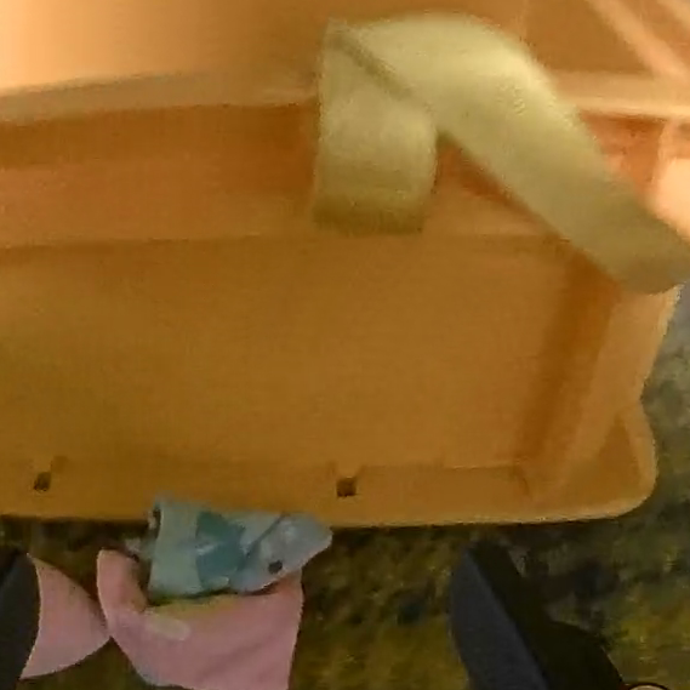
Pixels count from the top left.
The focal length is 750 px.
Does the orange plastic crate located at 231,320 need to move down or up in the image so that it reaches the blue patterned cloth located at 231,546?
Down.
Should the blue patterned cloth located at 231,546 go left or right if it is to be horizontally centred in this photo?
Right.
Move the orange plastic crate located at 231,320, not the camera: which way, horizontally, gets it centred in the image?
Right.
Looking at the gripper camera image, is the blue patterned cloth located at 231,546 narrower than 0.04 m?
Yes.
